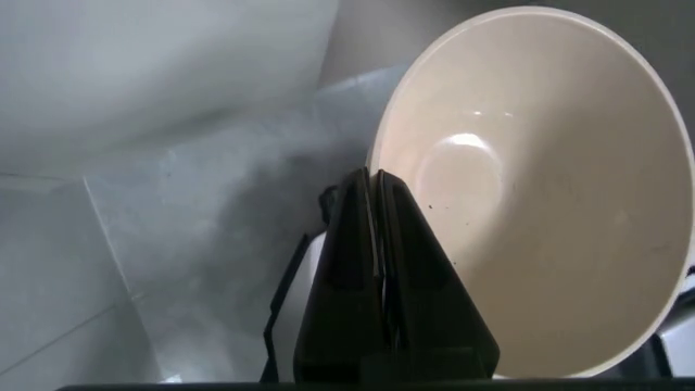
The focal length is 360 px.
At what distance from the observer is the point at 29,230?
0.473 meters

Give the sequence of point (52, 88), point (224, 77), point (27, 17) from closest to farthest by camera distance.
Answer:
1. point (27, 17)
2. point (52, 88)
3. point (224, 77)

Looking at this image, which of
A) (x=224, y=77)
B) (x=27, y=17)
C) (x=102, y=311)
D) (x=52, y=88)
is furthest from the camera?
(x=102, y=311)

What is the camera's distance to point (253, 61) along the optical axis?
37.8 cm

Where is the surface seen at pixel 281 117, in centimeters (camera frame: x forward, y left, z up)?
(72.2, 13.1, 16.7)

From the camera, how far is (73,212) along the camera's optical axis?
22.90 inches

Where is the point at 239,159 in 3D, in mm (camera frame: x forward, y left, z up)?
(700, 211, 81)

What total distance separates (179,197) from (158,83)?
37.3cm

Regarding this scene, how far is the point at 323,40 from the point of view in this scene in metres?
0.394

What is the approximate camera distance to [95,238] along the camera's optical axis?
0.616m

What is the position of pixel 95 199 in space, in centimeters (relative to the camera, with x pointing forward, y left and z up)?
(64.1, 45.8, 0.1)

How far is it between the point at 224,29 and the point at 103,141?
26.4 cm

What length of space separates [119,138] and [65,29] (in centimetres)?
26.3

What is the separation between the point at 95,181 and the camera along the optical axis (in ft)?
2.102

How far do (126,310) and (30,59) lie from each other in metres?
0.532

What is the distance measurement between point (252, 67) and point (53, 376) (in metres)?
0.458

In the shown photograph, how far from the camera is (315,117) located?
73.7 centimetres

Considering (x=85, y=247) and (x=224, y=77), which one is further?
(x=85, y=247)

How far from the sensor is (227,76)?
1.282ft

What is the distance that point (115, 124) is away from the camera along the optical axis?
1.327ft

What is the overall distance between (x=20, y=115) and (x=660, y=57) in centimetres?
73.3

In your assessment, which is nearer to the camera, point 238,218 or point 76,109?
point 76,109
